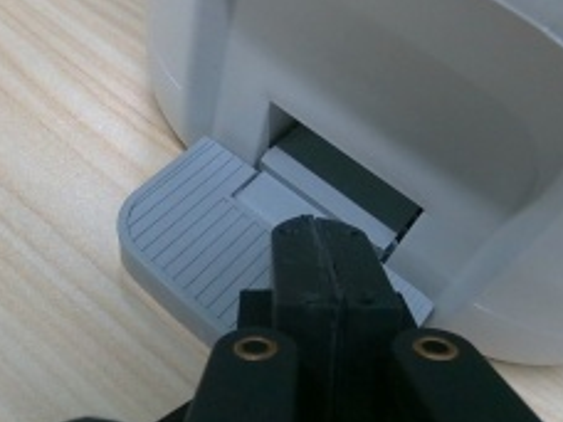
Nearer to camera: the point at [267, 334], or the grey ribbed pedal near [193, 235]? The point at [267, 334] is closer.
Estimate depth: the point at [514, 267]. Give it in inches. Close to 3.8 in.
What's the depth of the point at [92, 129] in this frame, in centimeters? Maybe 14.5 cm.
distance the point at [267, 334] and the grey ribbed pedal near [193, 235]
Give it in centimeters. approx 5.6 cm
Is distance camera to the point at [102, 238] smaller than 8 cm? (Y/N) N
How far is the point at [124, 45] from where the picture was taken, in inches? About 6.7 in from the camera.
